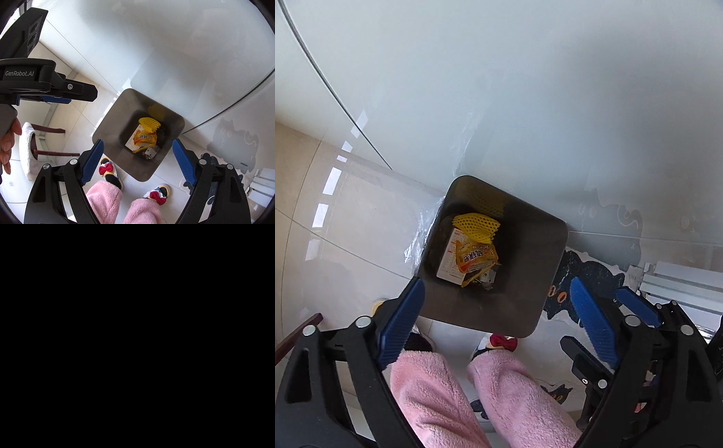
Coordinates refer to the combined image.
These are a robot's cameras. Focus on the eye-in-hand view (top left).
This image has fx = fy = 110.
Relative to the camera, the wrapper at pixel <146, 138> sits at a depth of 0.38 m.
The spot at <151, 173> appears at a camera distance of 0.23 m.
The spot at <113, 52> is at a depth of 0.16 m.
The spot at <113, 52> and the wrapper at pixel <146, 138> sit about 0.30 m from each other.
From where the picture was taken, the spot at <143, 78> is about 0.19 m away.
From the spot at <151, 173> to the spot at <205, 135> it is 0.19 m.
